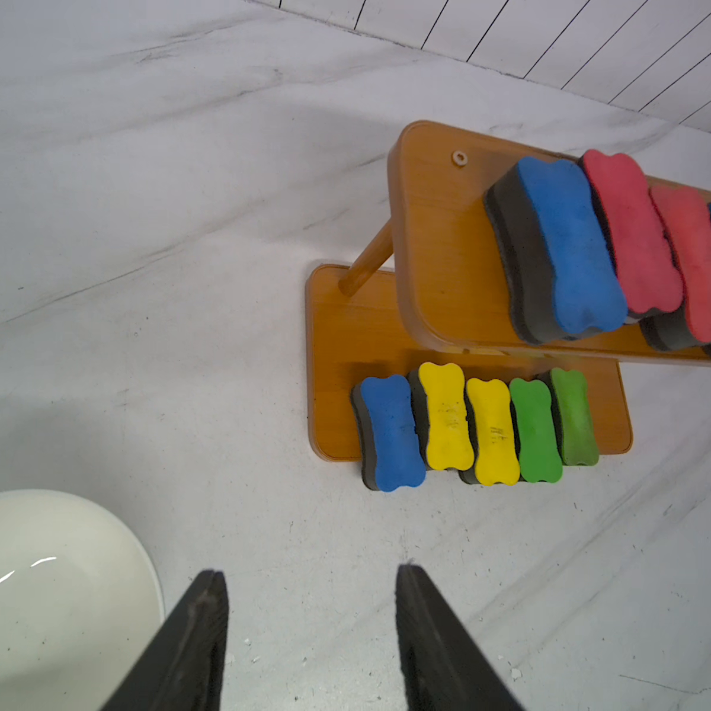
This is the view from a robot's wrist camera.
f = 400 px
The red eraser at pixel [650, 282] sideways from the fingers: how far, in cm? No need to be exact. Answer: About 14 centimetres right.
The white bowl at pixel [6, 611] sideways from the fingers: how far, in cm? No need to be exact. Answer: About 15 centimetres left.
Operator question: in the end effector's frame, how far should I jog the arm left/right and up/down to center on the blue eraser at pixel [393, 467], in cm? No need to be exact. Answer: You'd move 6 centimetres right and 9 centimetres down.
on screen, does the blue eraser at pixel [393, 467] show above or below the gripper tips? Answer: In the camera image, the blue eraser at pixel [393, 467] is above the gripper tips.
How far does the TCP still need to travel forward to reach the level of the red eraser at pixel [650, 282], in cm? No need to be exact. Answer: Close to 10 centimetres.
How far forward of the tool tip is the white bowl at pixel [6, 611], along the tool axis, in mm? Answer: 67 millimetres or so.
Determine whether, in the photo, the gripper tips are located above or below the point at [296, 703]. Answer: The gripper tips appear above the point at [296, 703] in the photo.
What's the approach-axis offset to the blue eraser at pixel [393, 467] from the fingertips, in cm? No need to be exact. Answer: Approximately 14 centimetres.
